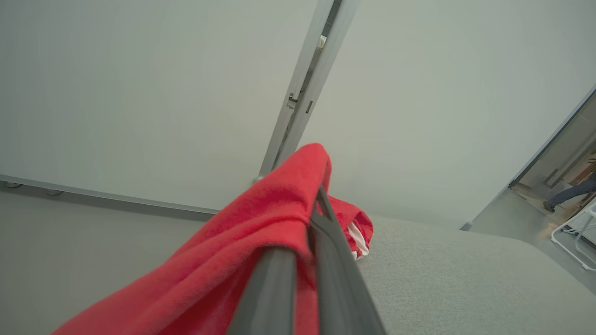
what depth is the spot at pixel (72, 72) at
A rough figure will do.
46 centimetres.
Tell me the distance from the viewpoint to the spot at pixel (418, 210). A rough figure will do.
79 centimetres.
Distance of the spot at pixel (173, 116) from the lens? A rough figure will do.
54 centimetres.
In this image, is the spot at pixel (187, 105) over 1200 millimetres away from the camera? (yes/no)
No.
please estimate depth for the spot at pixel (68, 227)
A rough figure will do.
56 centimetres.
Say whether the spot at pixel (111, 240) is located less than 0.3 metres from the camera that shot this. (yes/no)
No.
